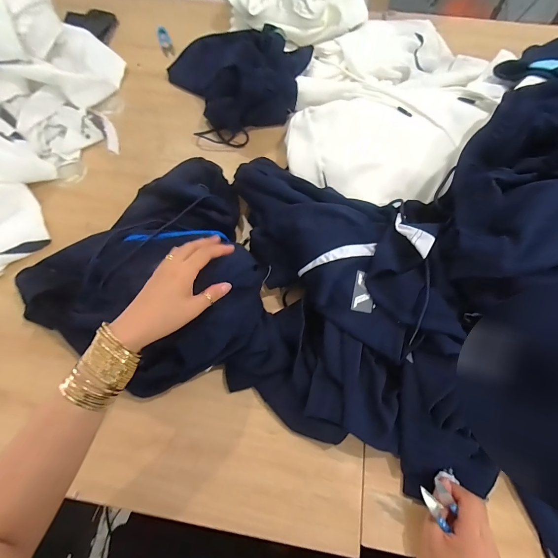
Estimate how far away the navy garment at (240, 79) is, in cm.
65.8
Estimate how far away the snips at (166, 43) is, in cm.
78.3
